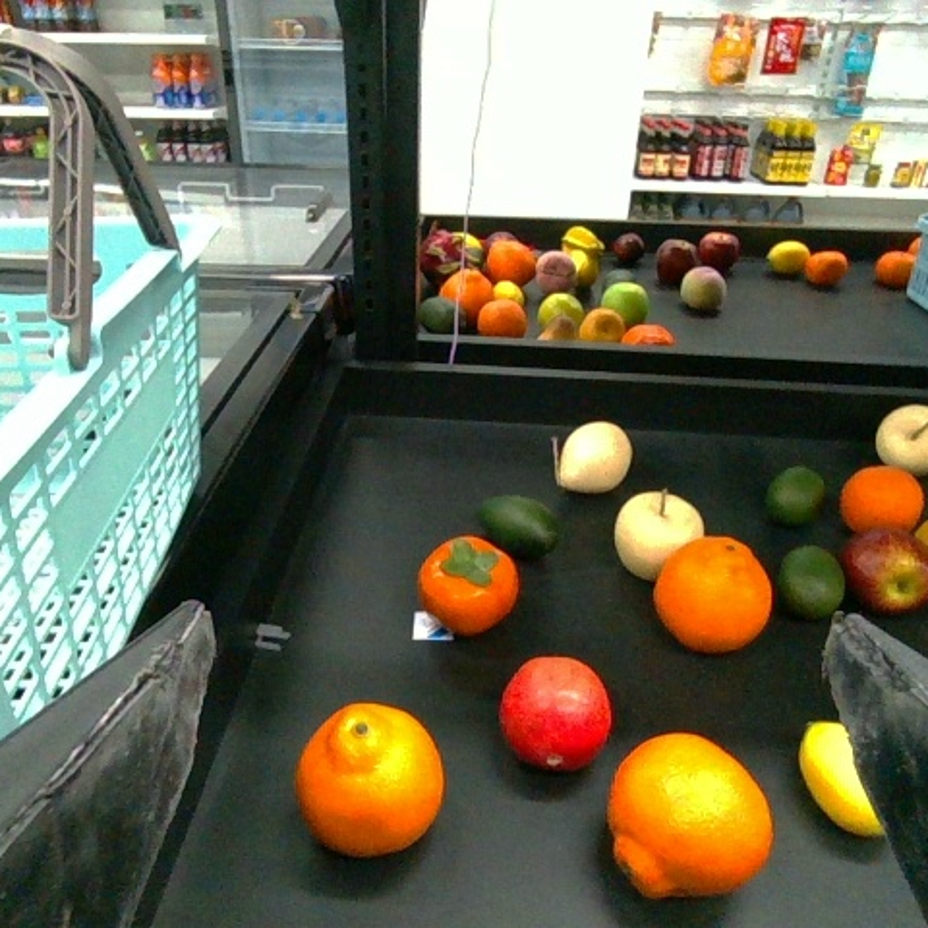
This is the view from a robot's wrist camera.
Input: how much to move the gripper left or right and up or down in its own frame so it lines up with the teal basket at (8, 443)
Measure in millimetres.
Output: The gripper should go 164 mm left and 57 mm down.
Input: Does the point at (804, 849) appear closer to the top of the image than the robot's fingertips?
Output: No.
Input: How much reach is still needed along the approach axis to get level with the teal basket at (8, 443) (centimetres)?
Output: About 16.2 cm along the axis.
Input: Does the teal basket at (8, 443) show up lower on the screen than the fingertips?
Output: No.
